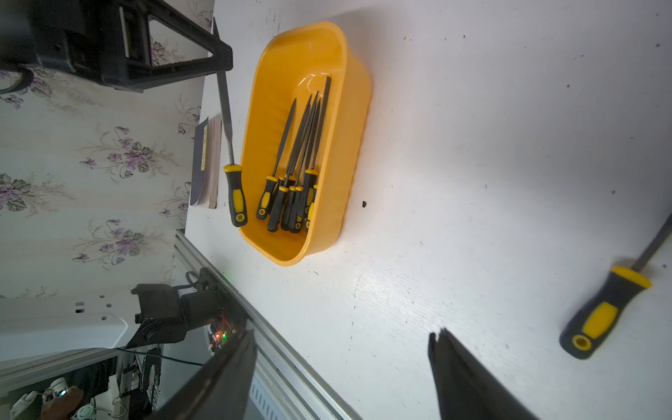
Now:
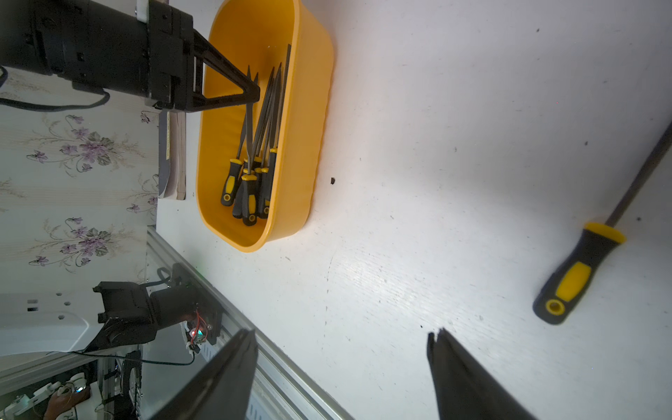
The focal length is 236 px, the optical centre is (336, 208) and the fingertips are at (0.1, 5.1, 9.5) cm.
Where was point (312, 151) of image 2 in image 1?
[347, 176]
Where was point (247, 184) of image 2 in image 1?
[282, 200]
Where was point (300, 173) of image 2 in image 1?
[336, 196]
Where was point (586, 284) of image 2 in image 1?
[612, 324]
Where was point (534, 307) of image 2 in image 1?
[561, 340]
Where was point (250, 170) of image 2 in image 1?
[285, 188]
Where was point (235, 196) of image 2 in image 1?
[270, 211]
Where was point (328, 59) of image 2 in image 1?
[367, 94]
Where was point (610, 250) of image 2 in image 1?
[636, 293]
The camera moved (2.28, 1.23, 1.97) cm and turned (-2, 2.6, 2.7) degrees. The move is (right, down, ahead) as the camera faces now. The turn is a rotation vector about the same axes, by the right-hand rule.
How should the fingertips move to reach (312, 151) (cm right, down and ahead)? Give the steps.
In image 1: (347, 176)
Lens distortion: small
Without the rotation = (347, 176) rotated by (2, -2.6, -2.7) degrees = (335, 167)
Parallax in x = 335 − 312 = 23 px
Pixels from centre = 335 − 336 = -1 px
Depth = (focal length × move right − pixels from centre × move ahead) / parallax = (236 × 2.28 − (-1) × 1.97) / 23 = (538.08 − (-1.97)) / 23 = 540.05 / 23 = 23.5 cm
Right of the camera ≈ -2.4 cm
Down from the camera ≈ -5.3 cm
Offset = (right, down, depth) − fingertips = (-2.4, -5.3, 23.5) − (0.1, 5.1, 9.5) = (-2.5, -10.4, 14.0) cm
If I closed now, would that point be between the fingertips? no
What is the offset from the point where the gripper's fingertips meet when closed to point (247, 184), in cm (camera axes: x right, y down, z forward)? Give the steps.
In image 1: (282, 200)
Lens distortion: small
Without the rotation = (282, 200) rotated by (2, -2.6, -2.7) degrees = (270, 194)
Parallax in x = 270 − 247 = 23 px
Pixels from centre = 270 − 336 = -66 px
Depth = (focal length × move right − pixels from centre × move ahead) / parallax = (236 × 2.28 − (-66) × 1.97) / 23 = (538.08 − (-130.02)) / 23 = 668.1 / 23 = 29.0 cm
Right of the camera ≈ -10.8 cm
Down from the camera ≈ -2.8 cm
Offset = (right, down, depth) − fingertips = (-10.8, -2.8, 29.0) − (0.1, 5.1, 9.5) = (-10.9, -7.9, 19.5) cm
If I closed now, would that point be between the fingertips? no
